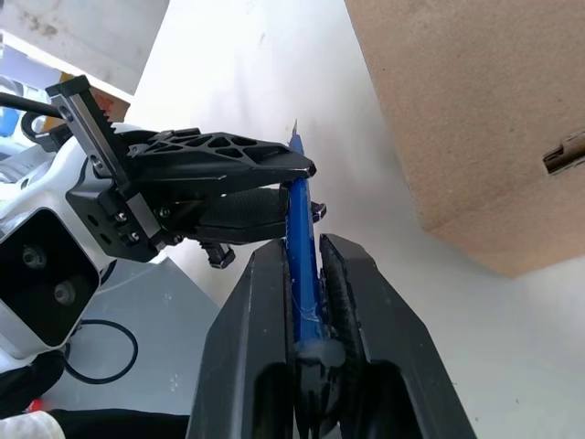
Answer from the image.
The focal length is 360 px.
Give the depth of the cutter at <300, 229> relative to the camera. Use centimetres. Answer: 9.2
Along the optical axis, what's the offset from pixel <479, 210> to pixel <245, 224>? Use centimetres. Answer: 5.6
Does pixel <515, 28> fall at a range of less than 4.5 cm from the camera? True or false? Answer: false
